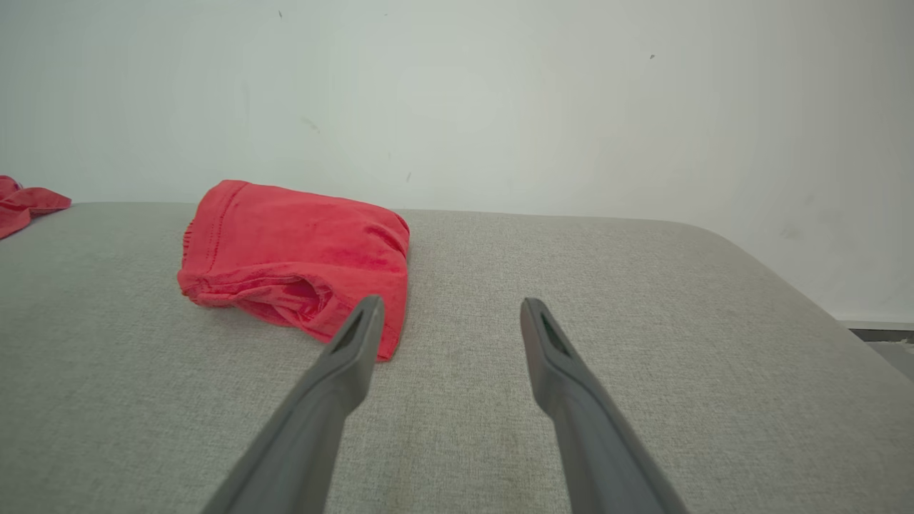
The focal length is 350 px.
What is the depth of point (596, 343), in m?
0.24
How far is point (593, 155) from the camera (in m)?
0.60
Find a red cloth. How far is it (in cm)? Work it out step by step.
Position in the image: (293, 252)
Endpoints: (190, 225), (406, 291)
Size in pixels = √((406 - 190)² + (291 - 225)²) = 226 px
Real size ≈ 15.3 cm
Depth = focal length · real size / size in pixels = 350 · 15.3 / 226 = 23.7 cm
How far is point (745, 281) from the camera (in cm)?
32.7
